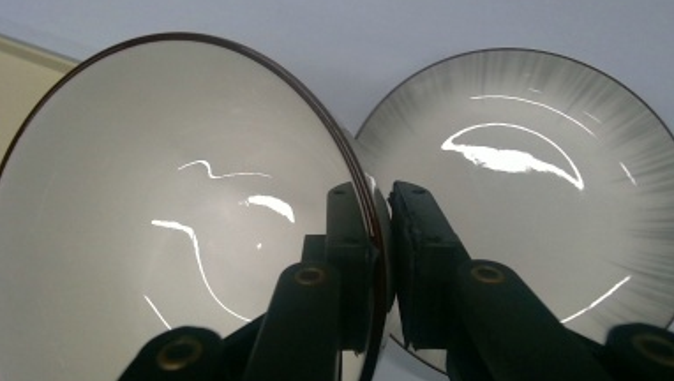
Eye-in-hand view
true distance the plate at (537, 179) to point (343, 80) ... 5.4 inches
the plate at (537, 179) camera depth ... 8.6 inches
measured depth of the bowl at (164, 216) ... 5.8 inches
